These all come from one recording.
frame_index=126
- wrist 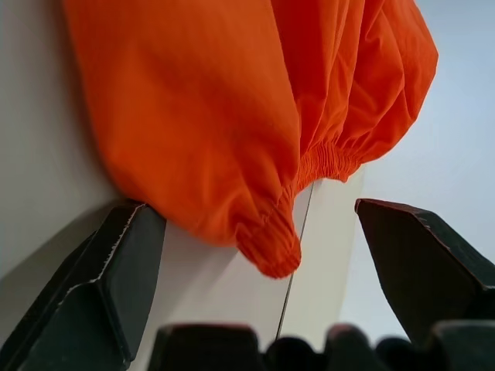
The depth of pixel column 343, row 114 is 17 cm.
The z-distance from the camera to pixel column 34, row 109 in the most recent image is 7 cm.
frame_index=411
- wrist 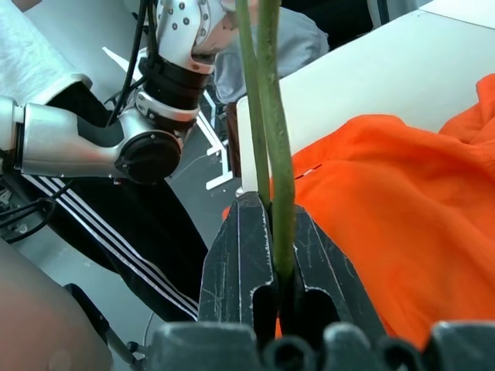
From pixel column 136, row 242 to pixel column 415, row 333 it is 75 cm.
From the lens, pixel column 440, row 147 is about 24 cm away.
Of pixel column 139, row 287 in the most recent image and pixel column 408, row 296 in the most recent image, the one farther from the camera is pixel column 139, row 287 in the most recent image.
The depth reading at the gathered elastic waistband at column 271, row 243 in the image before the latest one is 12 cm.
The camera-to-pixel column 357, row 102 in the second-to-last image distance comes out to 20 cm.
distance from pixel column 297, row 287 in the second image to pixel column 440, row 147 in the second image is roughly 23 cm
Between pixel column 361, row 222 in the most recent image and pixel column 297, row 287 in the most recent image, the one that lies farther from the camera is pixel column 361, row 222 in the most recent image.
